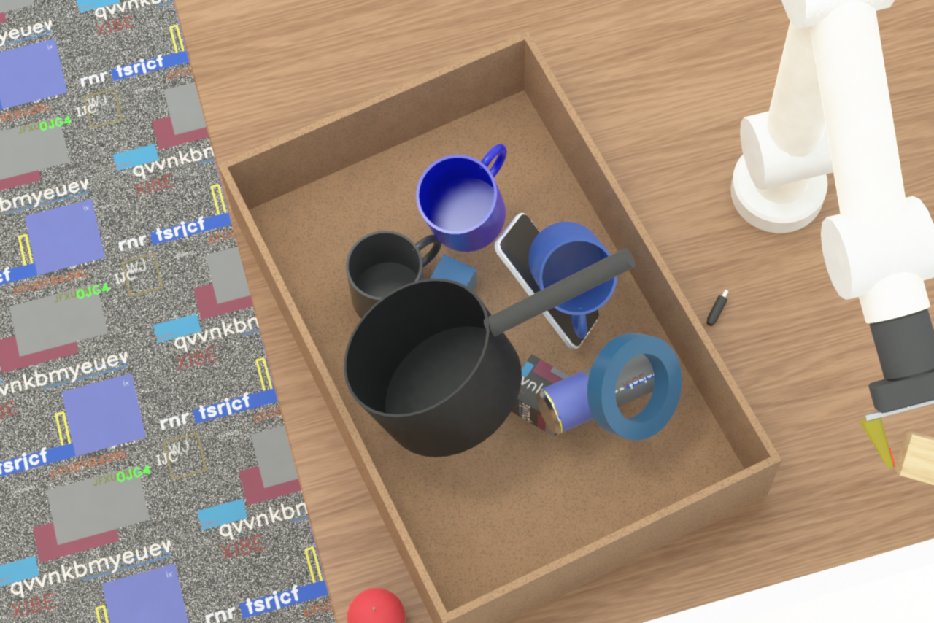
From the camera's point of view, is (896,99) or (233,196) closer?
(233,196)

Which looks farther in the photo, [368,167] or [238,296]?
[238,296]

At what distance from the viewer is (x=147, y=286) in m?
3.177

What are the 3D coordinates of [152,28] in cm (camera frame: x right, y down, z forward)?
(-57.6, -51.8, 338.8)

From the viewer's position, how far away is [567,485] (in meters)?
2.085

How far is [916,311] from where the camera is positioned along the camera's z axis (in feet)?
6.043

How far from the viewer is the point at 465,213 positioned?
2.138 metres

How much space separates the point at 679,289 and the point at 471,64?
37.6 centimetres

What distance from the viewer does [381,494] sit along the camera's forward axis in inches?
77.29

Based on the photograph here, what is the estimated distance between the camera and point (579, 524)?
2067 mm

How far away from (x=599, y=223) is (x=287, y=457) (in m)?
1.006

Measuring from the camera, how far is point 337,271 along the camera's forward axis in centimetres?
220.0

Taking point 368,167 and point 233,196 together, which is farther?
point 368,167

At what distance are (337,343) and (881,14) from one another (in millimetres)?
809

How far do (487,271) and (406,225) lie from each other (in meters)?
0.115

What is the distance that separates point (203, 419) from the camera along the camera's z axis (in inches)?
121.11

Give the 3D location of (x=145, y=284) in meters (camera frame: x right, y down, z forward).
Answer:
(-0.553, -0.046, 3.178)
